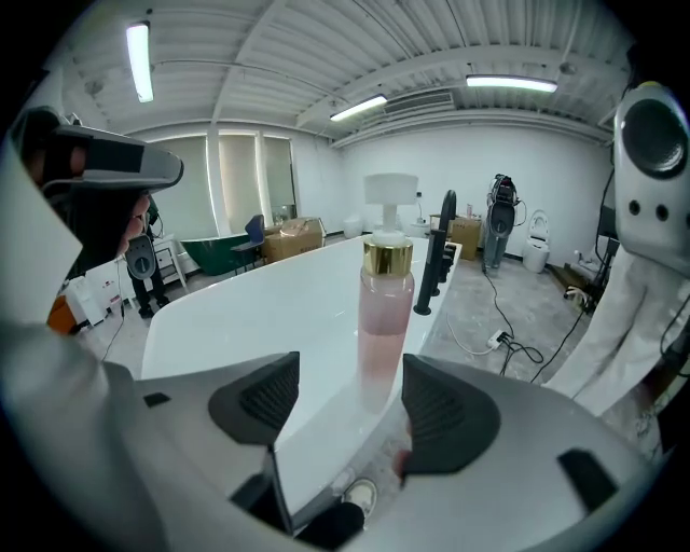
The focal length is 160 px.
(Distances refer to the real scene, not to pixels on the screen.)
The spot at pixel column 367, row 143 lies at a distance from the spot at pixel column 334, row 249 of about 4.209 metres.
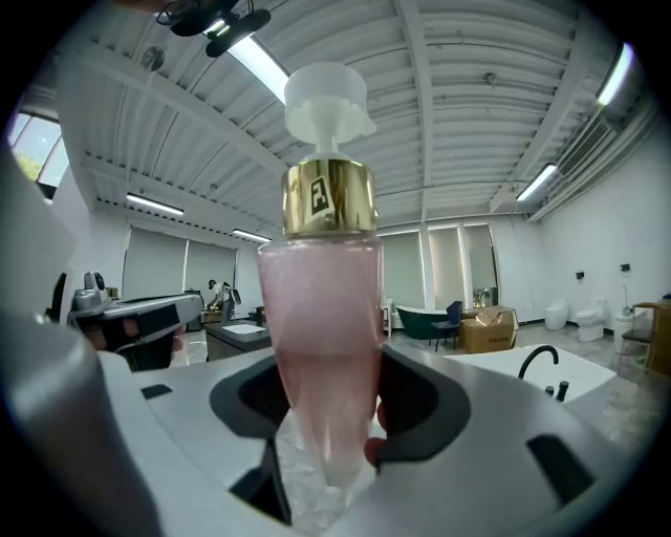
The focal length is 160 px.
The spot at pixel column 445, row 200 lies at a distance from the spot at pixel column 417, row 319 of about 2.685 metres.
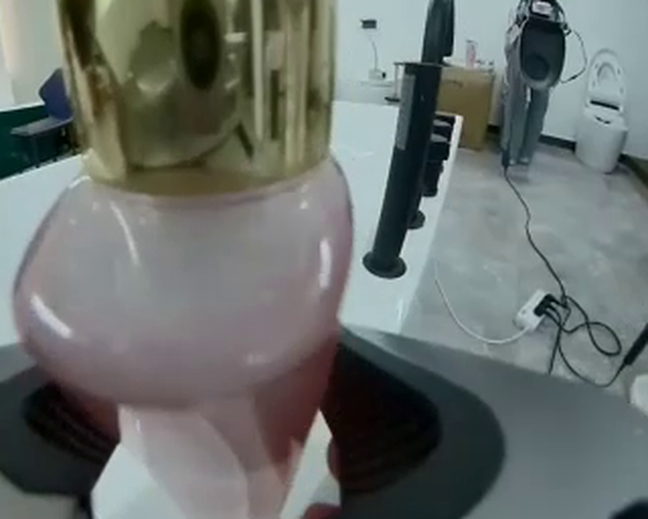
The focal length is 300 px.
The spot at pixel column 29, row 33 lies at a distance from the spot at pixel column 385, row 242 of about 3.894 metres.
